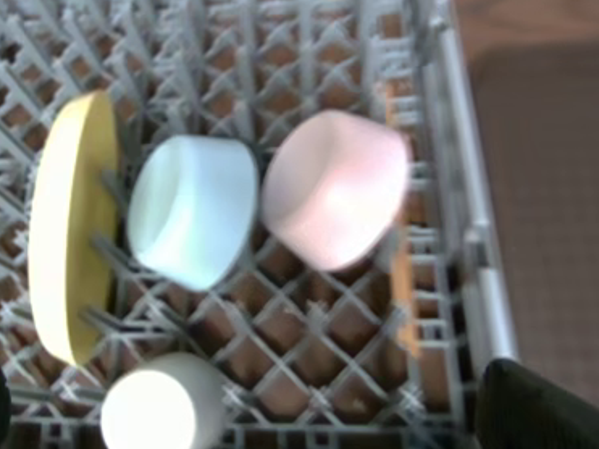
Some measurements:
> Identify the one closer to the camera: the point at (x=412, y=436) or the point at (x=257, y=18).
point at (x=412, y=436)
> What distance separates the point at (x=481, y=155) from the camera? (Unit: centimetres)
47.7
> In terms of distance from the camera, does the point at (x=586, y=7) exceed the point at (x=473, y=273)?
Yes.
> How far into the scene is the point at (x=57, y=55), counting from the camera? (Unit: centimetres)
52.2
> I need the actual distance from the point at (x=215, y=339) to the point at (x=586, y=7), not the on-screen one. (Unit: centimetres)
47.3
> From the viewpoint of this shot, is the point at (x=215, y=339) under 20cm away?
No.
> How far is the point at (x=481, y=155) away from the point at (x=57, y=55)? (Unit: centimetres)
43.3
